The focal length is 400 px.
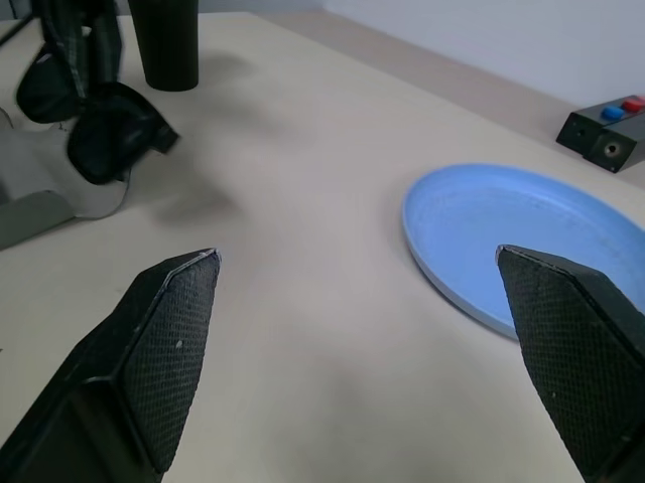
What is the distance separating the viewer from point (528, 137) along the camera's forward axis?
49.8 centimetres

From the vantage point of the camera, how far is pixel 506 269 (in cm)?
9.8

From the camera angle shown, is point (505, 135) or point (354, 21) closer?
point (505, 135)

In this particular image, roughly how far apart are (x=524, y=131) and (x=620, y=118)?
0.106 meters

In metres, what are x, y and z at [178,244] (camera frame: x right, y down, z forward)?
(-0.097, 0.003, 0.277)

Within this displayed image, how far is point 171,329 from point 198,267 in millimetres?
18

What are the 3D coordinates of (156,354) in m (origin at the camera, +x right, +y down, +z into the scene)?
(-0.027, 0.019, 0.066)

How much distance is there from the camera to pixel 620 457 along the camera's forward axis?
0.060 metres

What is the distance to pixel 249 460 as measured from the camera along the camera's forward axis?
176mm

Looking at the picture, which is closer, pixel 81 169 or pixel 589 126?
pixel 81 169

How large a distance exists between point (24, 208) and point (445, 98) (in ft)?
1.717

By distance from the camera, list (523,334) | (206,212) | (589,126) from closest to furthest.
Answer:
(523,334), (206,212), (589,126)

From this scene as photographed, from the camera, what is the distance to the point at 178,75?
45.8 cm

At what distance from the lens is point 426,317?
0.828 feet

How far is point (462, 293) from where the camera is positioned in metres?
0.264

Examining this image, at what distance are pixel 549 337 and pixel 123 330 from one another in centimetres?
7.8

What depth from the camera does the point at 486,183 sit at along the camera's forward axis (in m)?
0.360

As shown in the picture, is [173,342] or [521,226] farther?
[521,226]

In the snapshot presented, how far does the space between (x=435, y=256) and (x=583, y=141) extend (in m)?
0.320

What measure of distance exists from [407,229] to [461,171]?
10.6cm

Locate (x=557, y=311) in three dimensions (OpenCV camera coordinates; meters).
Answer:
(0.046, 0.014, 0.076)

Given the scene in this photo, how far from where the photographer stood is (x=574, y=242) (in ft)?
1.078

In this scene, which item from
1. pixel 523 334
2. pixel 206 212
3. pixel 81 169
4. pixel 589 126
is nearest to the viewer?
pixel 523 334
